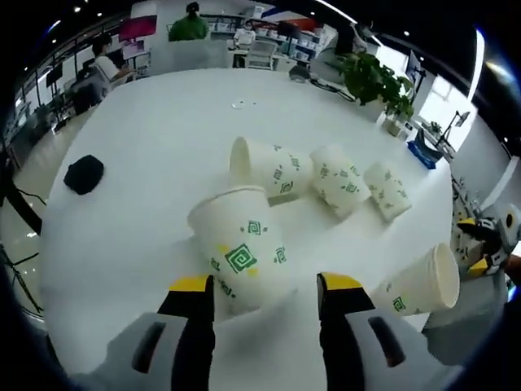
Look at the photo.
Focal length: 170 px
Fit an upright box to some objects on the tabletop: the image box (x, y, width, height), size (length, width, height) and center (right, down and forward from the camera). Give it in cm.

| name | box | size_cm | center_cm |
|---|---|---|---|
| white paper cup | [188, 187, 103, 127] | [7.8, 5.6, 7.1] | [-1.4, 4.9, 12.6] |

